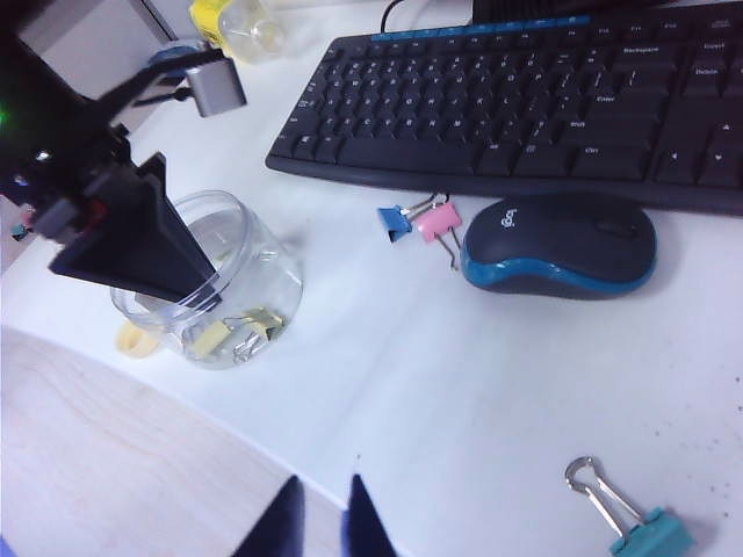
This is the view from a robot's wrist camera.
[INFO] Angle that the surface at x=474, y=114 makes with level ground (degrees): 6°
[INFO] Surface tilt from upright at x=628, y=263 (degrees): 55°
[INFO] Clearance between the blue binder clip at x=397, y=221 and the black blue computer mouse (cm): 6.1 cm
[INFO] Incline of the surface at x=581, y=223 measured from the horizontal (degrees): 17°
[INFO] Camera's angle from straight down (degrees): 44°
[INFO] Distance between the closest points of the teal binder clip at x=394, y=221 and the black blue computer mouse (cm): 6.1 cm
